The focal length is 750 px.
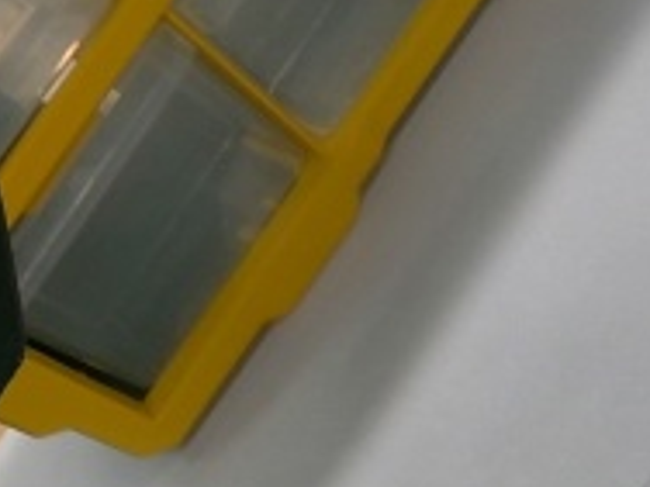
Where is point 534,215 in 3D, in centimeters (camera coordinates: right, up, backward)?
(6.6, 0.9, -24.3)

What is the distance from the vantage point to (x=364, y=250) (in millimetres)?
288

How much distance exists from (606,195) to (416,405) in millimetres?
86

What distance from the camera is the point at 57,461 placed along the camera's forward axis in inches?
13.87

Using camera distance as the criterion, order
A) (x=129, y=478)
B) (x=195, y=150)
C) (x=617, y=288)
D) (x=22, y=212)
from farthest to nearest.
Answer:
(x=129, y=478) > (x=195, y=150) > (x=22, y=212) > (x=617, y=288)

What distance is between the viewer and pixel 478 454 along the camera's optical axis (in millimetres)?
210

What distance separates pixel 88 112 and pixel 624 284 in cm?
17.0

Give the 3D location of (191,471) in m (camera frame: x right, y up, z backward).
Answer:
(-0.052, -0.088, -0.283)

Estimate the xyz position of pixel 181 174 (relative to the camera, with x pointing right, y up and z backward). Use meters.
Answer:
(-0.052, 0.025, -0.269)

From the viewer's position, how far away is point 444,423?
0.730 feet

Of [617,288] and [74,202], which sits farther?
[74,202]

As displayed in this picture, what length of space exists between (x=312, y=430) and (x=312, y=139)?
0.109m

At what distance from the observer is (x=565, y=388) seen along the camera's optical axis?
20.4 centimetres

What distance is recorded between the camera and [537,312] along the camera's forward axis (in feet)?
0.730

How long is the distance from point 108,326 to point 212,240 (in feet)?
0.165

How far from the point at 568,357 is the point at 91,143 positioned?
0.160m

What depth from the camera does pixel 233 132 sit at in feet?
0.905

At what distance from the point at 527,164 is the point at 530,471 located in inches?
4.19

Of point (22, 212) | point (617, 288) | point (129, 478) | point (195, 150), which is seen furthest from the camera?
point (129, 478)

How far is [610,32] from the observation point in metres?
0.265

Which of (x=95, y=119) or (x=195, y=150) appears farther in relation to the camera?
(x=195, y=150)

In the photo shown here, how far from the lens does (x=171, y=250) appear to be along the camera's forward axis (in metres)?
0.276
